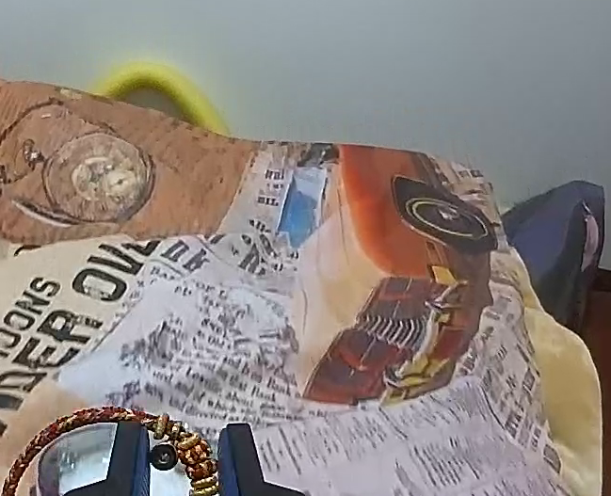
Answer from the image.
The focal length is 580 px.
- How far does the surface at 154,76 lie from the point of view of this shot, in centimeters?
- approx. 135.5 centimeters
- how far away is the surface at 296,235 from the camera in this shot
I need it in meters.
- approx. 0.667 meters
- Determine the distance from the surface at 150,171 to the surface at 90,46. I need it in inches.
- approx. 34.8 inches
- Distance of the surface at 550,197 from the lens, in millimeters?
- approx. 1411 millimeters
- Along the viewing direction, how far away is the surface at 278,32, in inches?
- approx. 53.0 inches
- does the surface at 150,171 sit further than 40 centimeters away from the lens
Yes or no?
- yes
